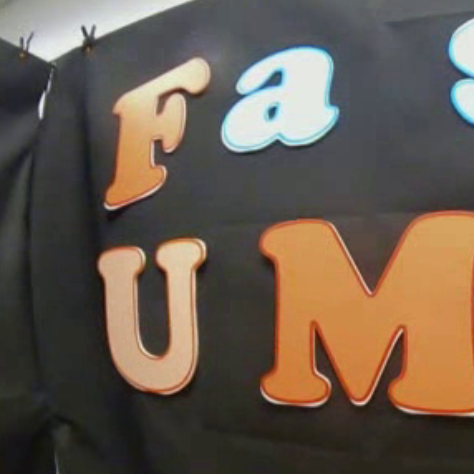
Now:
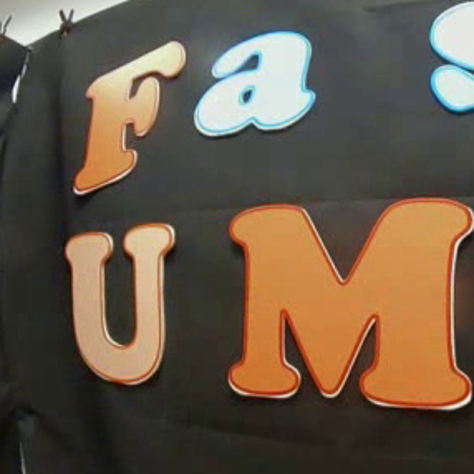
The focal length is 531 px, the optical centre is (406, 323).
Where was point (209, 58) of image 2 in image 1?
[233, 74]
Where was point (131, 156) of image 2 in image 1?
[160, 172]
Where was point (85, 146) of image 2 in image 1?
[114, 162]
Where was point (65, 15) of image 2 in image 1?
[87, 31]
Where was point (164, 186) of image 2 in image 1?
[194, 201]
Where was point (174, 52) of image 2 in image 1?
[199, 68]
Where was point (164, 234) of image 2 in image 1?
[196, 248]
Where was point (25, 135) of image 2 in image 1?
[53, 151]
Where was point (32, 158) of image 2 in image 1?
[61, 174]
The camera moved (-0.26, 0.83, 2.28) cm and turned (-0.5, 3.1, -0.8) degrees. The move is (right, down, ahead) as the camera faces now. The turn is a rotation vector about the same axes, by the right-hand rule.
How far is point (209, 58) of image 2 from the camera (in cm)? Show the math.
In image 1: (233, 74)
Lens distortion: too large to triangulate
Depth ≈ 78.9 cm
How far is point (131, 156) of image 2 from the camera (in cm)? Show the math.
In image 1: (160, 172)
Lens distortion: too large to triangulate
Depth ≈ 82.2 cm
